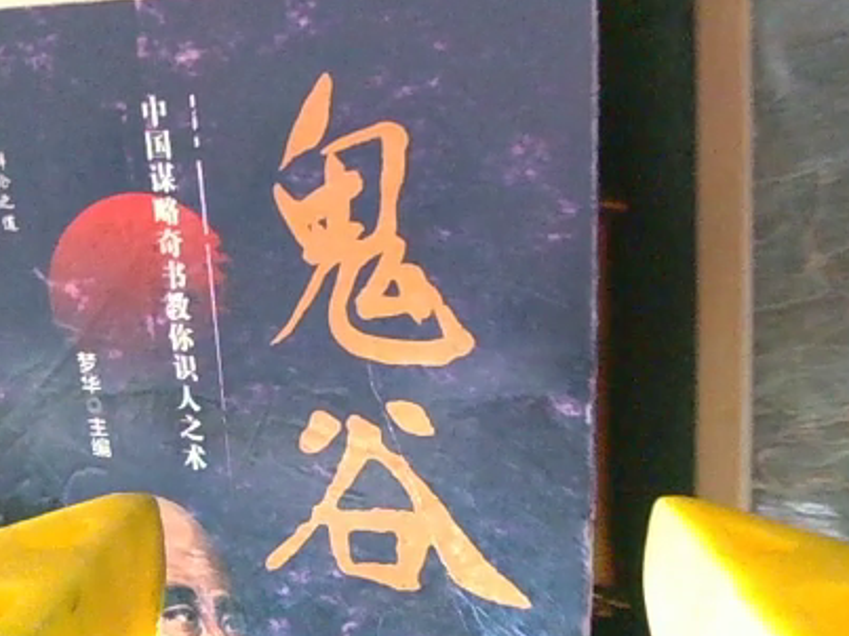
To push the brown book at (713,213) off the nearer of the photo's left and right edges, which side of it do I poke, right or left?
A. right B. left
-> B
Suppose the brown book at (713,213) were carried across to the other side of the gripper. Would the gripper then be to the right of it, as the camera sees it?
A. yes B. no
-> A
